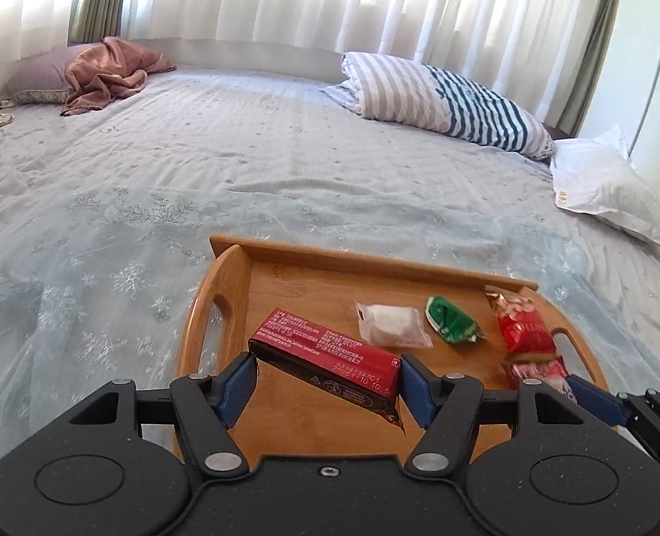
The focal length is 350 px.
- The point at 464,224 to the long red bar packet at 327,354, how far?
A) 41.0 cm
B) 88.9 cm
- A
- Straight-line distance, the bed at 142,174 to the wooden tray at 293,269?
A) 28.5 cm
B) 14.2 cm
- A
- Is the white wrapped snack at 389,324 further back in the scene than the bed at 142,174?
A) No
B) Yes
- A
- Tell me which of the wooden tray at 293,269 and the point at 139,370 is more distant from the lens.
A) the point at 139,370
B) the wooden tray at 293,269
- B
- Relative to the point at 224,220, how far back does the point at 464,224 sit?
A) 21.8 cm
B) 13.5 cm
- B
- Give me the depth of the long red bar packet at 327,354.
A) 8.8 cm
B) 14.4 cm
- B
